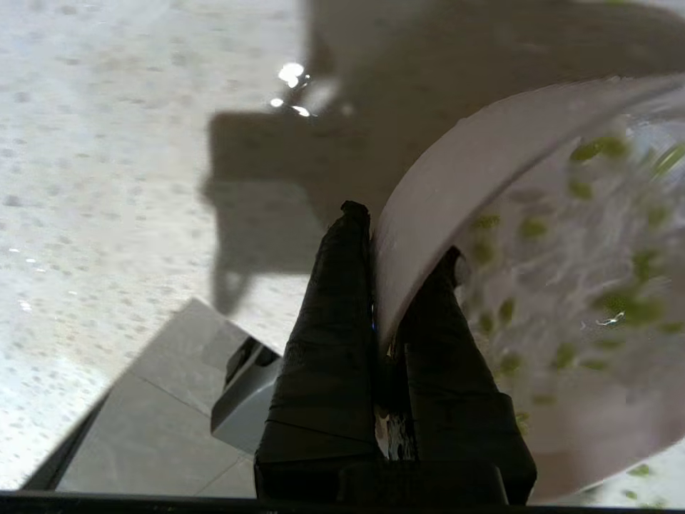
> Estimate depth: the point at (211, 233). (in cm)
14.8
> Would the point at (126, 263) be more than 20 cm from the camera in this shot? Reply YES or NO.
NO
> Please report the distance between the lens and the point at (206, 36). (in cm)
12.0
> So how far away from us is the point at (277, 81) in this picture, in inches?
5.0
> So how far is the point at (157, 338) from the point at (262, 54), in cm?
10.6
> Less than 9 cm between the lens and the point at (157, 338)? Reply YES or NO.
NO
